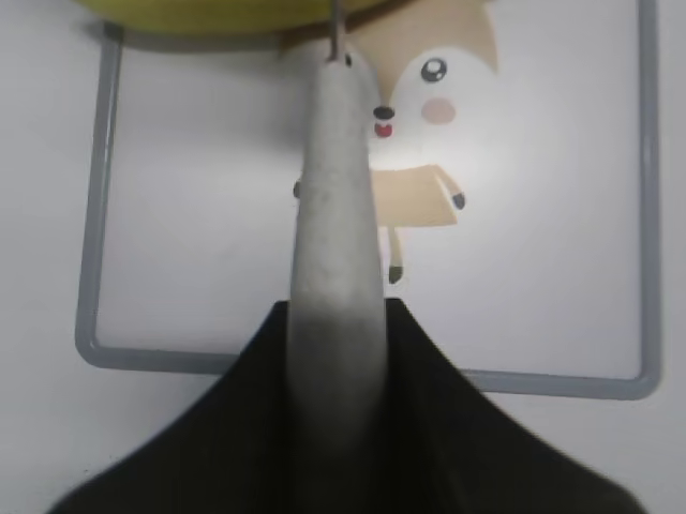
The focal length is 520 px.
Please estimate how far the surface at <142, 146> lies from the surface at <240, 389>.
Around 6.2 inches
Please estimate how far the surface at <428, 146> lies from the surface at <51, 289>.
Around 6.3 inches
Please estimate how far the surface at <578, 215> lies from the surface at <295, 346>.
Around 5.9 inches
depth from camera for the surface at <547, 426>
Around 8.0 inches
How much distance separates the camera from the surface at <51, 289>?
Around 8.3 inches
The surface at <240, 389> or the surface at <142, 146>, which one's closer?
The surface at <240, 389>
